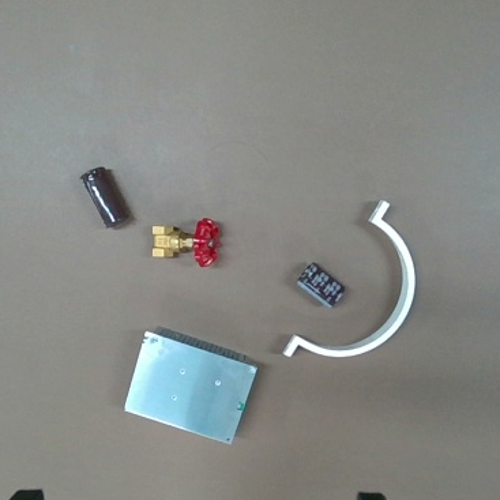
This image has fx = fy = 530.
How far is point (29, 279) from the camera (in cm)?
61.9
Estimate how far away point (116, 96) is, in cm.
57.1
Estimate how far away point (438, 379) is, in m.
0.614
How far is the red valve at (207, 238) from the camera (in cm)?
55.2
